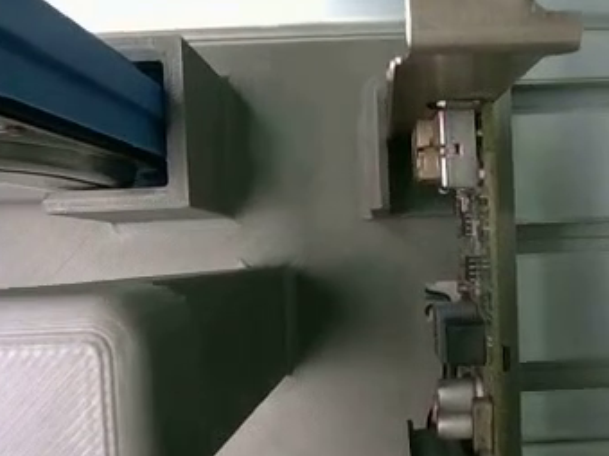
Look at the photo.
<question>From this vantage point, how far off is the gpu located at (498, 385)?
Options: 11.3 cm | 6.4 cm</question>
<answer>11.3 cm</answer>
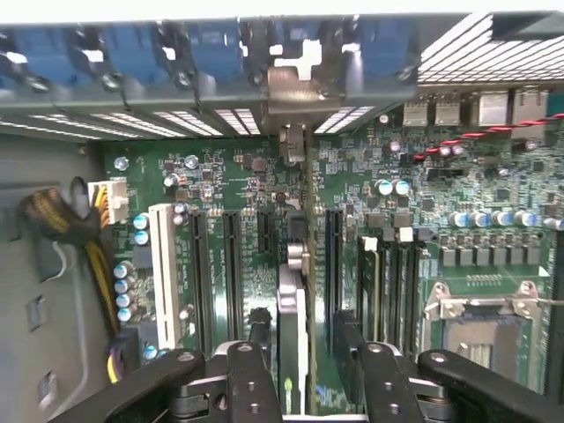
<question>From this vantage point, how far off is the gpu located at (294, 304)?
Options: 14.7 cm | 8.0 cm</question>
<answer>14.7 cm</answer>
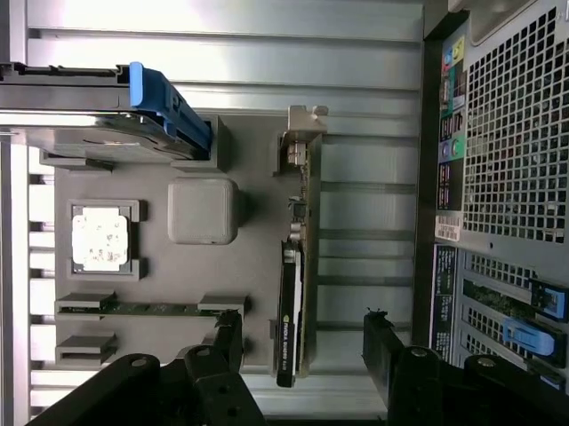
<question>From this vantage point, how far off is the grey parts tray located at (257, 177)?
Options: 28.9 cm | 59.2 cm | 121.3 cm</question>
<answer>28.9 cm</answer>
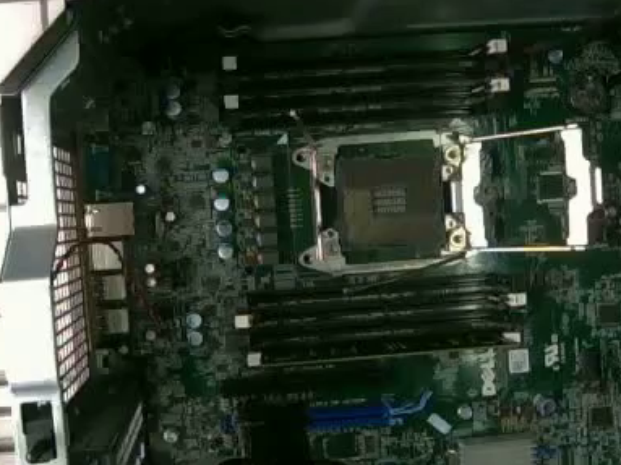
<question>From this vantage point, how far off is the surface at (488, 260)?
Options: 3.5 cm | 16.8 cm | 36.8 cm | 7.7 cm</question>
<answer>36.8 cm</answer>
